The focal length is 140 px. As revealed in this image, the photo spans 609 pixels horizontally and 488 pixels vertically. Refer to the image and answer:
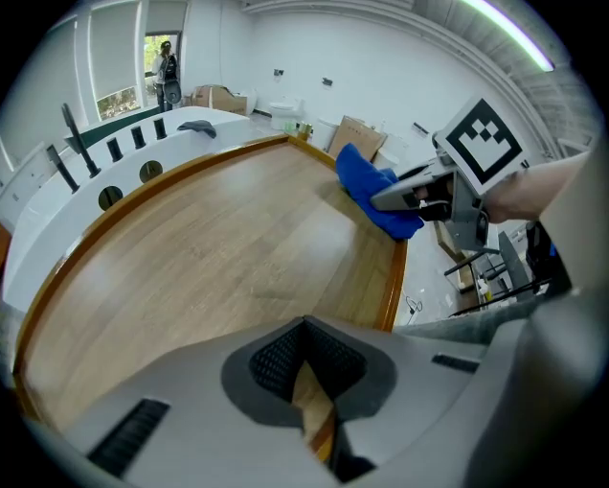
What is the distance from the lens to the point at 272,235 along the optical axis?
14.7 cm

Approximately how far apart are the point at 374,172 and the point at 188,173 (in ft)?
0.813

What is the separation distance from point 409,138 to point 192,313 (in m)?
3.120

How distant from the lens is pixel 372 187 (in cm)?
19.0

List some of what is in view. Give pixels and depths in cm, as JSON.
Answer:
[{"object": "cloth", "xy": [365, 186], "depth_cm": 19.5}]

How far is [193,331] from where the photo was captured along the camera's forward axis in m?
0.083

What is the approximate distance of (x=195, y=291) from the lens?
0.098 meters

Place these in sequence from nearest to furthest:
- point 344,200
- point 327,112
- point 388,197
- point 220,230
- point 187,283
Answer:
point 187,283 → point 220,230 → point 388,197 → point 344,200 → point 327,112

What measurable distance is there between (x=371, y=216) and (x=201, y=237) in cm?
22.3

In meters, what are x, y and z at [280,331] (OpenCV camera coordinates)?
(-0.015, 0.055, 0.083)

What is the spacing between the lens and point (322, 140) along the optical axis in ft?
6.507

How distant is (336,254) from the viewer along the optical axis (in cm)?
16.1

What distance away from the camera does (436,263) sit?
1.645 metres

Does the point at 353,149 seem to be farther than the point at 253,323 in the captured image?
Yes

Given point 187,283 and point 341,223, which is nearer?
point 187,283

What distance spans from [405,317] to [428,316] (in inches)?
15.52

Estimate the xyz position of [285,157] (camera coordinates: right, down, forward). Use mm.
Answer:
(-32, -150, 231)

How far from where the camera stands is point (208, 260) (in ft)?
0.372
